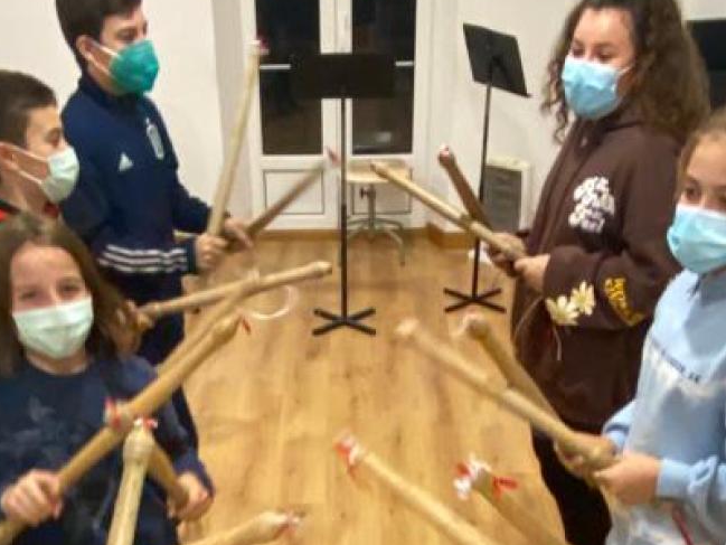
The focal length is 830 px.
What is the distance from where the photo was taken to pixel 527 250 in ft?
6.90

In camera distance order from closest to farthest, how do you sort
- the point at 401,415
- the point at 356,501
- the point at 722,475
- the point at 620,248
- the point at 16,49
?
the point at 722,475
the point at 620,248
the point at 356,501
the point at 401,415
the point at 16,49

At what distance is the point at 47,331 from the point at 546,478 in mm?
1316

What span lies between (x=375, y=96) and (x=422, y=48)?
1.08m

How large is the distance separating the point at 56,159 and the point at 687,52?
137cm

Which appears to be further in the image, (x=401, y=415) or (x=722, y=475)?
(x=401, y=415)

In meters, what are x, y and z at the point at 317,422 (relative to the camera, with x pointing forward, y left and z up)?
(3.25, 0.18, -0.59)

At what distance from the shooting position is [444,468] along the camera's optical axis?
117 inches

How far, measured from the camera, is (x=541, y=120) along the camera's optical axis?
15.1 ft

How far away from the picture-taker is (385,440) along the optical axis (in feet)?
10.3

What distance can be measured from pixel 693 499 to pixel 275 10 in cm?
406

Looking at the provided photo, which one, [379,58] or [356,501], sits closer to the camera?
[356,501]

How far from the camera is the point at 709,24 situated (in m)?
4.56

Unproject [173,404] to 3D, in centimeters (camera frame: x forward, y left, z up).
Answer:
(216, 50, -35)

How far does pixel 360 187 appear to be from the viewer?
16.3 ft

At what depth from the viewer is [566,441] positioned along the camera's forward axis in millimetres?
1484

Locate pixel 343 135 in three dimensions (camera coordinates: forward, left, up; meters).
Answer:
(3.92, 0.09, 0.63)

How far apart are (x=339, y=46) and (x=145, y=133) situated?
9.14 feet

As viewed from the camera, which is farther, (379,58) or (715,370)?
(379,58)

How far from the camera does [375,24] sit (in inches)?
191

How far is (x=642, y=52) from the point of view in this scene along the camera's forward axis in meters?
1.84

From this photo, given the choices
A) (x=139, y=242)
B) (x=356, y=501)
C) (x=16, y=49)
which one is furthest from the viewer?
(x=16, y=49)

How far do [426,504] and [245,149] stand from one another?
3.87m
